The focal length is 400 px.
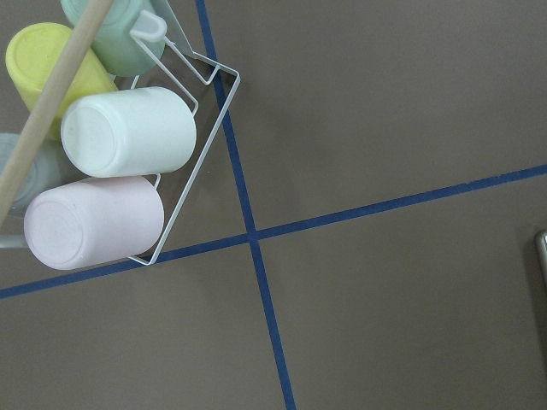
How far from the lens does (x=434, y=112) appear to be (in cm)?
42.6

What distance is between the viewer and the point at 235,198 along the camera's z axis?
430mm

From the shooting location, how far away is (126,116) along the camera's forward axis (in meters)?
0.279

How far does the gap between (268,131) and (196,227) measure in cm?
13.0

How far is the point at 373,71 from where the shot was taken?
43.1 cm

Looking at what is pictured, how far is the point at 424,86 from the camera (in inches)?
16.86

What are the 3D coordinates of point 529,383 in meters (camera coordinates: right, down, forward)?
(0.263, 0.181, 0.406)

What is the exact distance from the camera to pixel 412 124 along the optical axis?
1.399ft

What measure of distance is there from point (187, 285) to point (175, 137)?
6.97 inches

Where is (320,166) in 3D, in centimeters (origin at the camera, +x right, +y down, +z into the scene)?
(5.0, -4.4, 42.8)

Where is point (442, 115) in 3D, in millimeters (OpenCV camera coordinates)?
(180, -98, 426)

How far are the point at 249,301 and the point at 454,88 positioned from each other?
31.7 centimetres

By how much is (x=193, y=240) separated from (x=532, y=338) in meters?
0.369

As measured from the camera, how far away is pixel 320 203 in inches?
16.76

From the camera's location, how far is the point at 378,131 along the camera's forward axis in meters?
0.428

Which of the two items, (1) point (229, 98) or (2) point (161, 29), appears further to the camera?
(1) point (229, 98)

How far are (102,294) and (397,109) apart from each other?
0.375m

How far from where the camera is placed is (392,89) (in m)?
0.429

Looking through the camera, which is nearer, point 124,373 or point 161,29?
point 161,29

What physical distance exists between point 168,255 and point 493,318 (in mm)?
347
